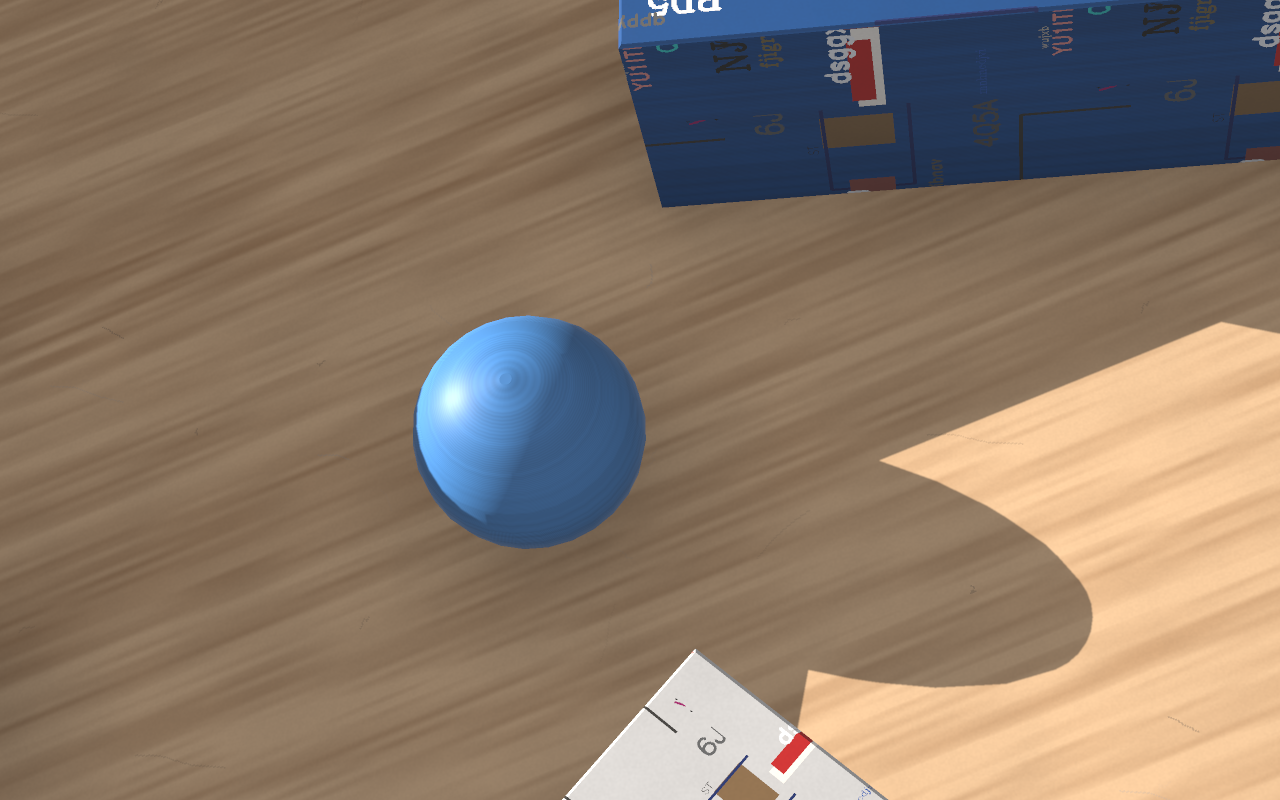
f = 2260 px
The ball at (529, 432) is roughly 55 millimeters across.
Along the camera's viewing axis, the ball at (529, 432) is 522 millimeters out.
